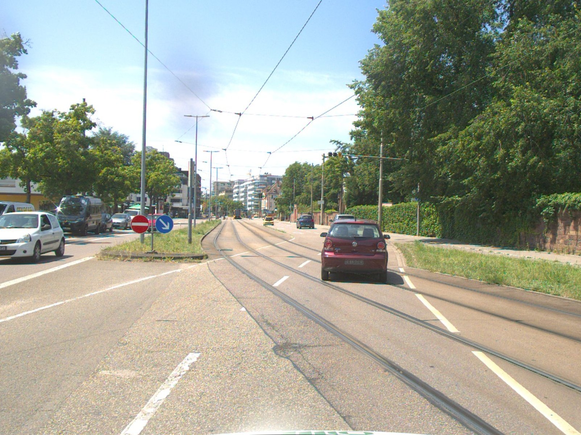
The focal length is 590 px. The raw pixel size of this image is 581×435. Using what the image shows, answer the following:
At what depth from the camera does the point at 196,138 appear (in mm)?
54359

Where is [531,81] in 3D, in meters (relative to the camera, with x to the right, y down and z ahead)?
(12.21, -6.56, 29.55)

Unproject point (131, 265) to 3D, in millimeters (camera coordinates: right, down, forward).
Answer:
(-4505, 1305, 16627)

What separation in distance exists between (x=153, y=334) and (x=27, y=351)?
5.11 ft

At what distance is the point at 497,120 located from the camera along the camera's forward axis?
27.1m

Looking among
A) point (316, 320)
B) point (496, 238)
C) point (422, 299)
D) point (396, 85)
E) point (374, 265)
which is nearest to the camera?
point (316, 320)

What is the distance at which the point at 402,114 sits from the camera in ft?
109

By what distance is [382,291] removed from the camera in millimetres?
11938

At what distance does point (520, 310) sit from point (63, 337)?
7263 mm

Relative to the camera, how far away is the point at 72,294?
10758 mm

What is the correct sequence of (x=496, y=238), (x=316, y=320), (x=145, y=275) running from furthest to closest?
(x=496, y=238), (x=145, y=275), (x=316, y=320)

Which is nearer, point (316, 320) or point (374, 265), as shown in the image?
point (316, 320)

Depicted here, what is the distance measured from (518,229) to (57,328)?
25.8 m

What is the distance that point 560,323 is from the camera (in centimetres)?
881

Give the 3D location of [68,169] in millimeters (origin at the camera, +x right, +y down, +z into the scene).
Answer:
(-17150, -3552, 45342)

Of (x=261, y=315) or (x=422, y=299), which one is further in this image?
(x=422, y=299)

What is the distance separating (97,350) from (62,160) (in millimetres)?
35459

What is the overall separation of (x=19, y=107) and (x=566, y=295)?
95.0 ft

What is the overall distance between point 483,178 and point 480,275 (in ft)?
47.1

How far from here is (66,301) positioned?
9.70m

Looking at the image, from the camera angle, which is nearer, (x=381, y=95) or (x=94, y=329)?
(x=94, y=329)

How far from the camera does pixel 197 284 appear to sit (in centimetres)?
1267

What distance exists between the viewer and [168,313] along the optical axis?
878cm
